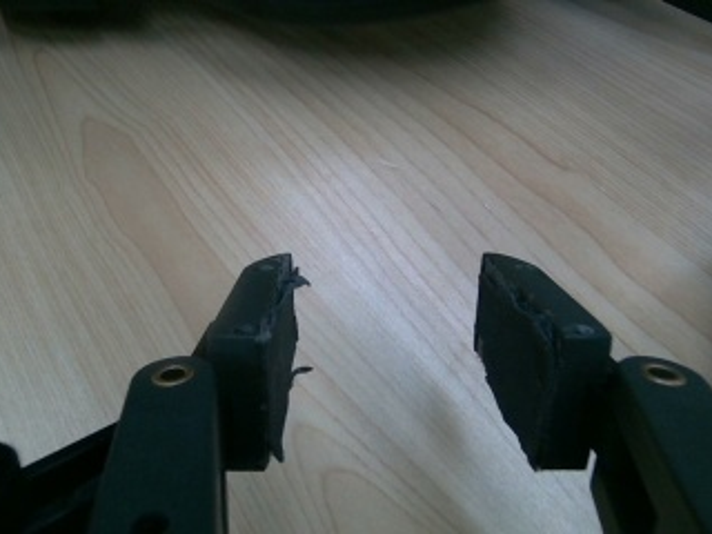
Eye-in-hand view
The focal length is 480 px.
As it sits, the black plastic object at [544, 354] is 6.1 centimeters tall.
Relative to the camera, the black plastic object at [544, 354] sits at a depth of 8.8 centimeters.
